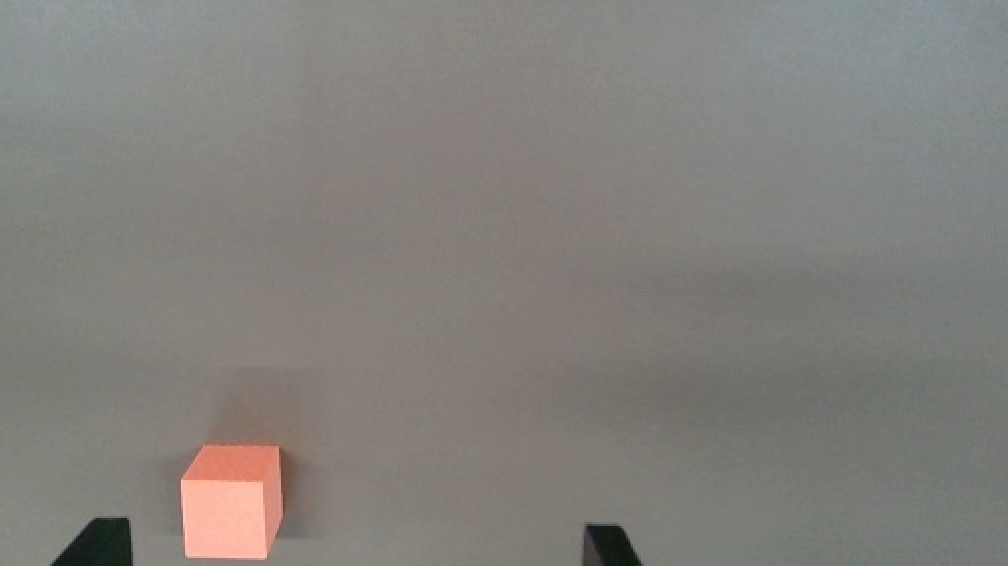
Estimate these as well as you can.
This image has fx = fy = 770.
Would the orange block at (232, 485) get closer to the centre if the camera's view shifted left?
Yes

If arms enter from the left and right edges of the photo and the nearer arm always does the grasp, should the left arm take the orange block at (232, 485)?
Yes

